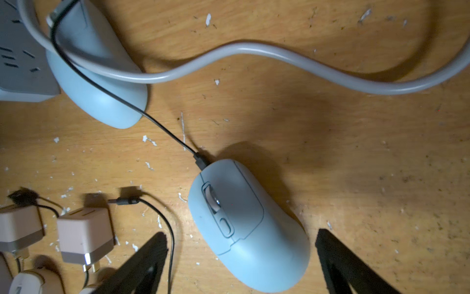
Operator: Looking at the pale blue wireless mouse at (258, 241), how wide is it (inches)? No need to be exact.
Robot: I'd say 2 inches.
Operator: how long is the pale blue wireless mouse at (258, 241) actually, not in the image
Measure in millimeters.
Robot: Roughly 98 millimeters.
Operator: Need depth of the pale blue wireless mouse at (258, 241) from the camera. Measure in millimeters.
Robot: Around 107 millimeters.
